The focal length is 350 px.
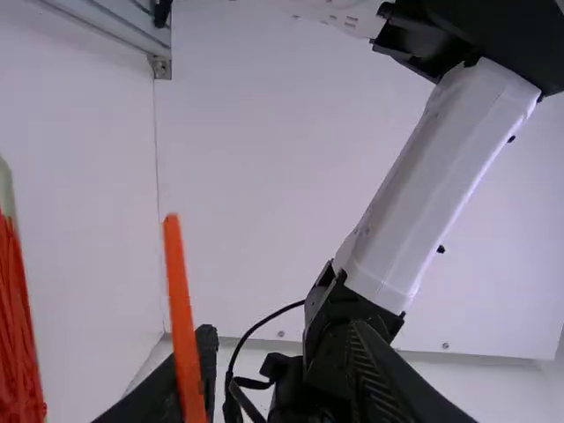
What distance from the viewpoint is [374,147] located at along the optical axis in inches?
28.56

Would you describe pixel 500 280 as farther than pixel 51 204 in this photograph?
Yes

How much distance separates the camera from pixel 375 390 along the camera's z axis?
70mm

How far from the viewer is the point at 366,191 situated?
750mm

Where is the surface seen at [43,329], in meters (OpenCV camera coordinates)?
(-0.306, 0.145, 0.437)

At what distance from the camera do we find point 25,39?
1.230ft

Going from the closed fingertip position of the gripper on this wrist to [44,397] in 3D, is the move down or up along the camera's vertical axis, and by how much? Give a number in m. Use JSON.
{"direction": "down", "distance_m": 0.203}

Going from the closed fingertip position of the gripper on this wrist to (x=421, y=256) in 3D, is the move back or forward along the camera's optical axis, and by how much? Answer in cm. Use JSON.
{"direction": "forward", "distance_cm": 14.4}

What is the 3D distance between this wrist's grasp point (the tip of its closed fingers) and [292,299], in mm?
749

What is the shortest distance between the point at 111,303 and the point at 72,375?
0.128 metres

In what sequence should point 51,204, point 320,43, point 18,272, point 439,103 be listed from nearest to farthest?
1. point 439,103
2. point 18,272
3. point 51,204
4. point 320,43

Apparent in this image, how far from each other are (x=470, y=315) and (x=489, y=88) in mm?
739

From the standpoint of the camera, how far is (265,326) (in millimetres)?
851

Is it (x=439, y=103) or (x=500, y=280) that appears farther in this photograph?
(x=500, y=280)

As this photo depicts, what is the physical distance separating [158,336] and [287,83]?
65.7cm

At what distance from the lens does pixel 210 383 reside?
88 millimetres

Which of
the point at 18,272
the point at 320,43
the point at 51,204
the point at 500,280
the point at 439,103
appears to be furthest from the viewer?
the point at 500,280

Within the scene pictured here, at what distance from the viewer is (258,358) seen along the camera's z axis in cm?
83.7

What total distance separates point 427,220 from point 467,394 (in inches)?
28.27

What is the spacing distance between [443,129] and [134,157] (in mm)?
571

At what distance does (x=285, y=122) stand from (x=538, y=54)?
543 millimetres

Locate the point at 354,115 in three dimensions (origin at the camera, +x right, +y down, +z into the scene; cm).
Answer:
(14.7, -20.5, 71.1)

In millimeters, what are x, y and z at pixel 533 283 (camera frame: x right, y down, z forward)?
(575, 156, 785)

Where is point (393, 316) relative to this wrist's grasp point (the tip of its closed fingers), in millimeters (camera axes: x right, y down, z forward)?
(77, 36, 147)

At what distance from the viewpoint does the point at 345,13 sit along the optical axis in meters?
0.249

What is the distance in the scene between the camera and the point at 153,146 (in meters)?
0.729

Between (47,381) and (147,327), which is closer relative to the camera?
(47,381)
